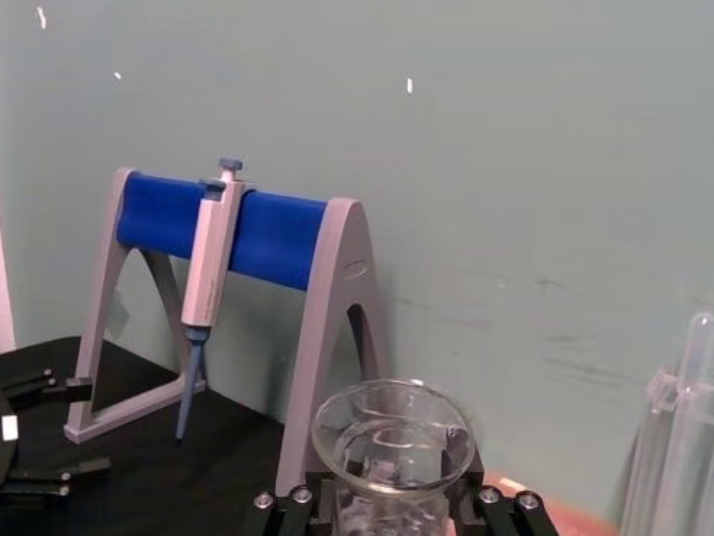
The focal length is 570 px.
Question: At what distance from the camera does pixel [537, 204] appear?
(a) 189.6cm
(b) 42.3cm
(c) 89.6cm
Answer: b

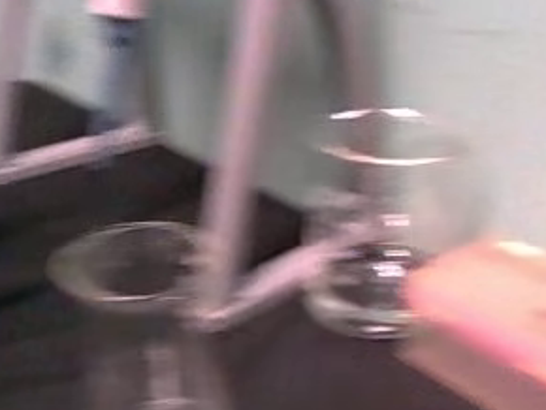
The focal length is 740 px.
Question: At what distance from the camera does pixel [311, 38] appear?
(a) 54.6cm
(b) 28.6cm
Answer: a

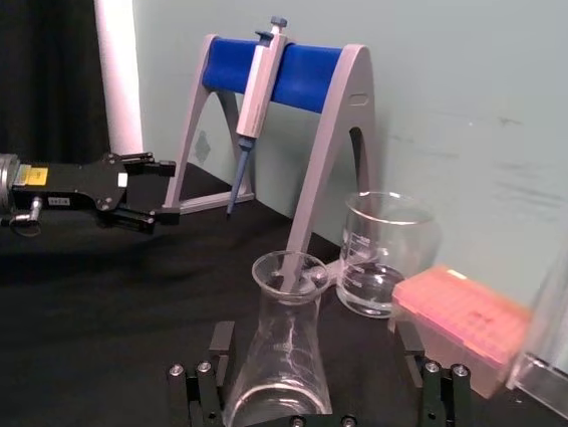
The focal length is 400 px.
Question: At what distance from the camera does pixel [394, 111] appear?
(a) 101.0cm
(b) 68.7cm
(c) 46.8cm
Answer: c

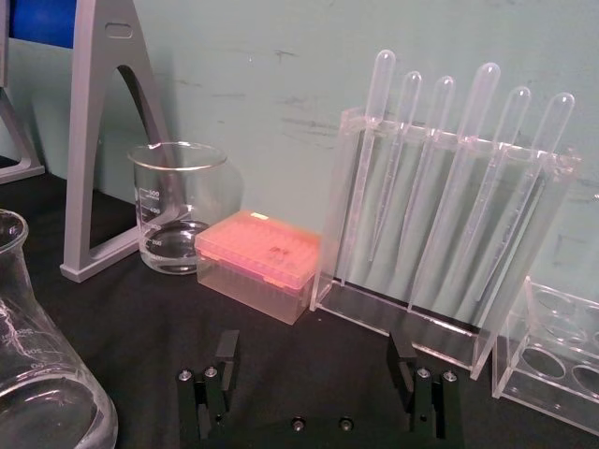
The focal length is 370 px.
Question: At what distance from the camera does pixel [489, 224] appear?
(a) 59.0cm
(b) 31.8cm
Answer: b

